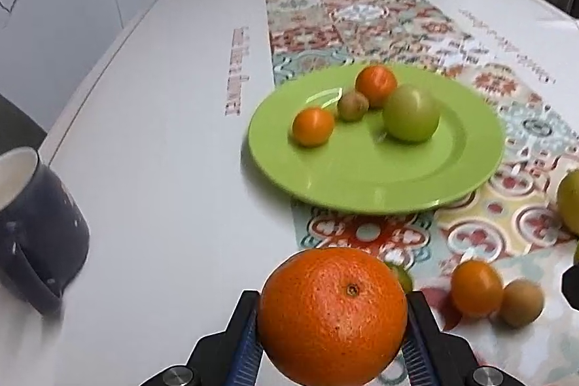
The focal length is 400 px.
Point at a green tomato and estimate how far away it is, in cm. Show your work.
Pixel: (411, 115)
Edges: (384, 104), (437, 127)
Span in the image = √((437 − 384)² + (127 − 104)²) = 58 px
Actual span ≈ 4.8 cm
Depth = focal length × actual span ÷ span in the image = 400 × 4.8 ÷ 58 = 33.1 cm
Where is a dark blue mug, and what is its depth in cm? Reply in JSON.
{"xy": [25, 227], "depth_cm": 20.3}
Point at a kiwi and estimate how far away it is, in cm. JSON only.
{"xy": [523, 301], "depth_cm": 20.3}
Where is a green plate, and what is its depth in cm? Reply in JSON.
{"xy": [441, 173], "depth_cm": 29.5}
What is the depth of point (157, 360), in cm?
21.0
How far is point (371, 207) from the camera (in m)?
0.26
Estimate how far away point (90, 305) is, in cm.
23.7
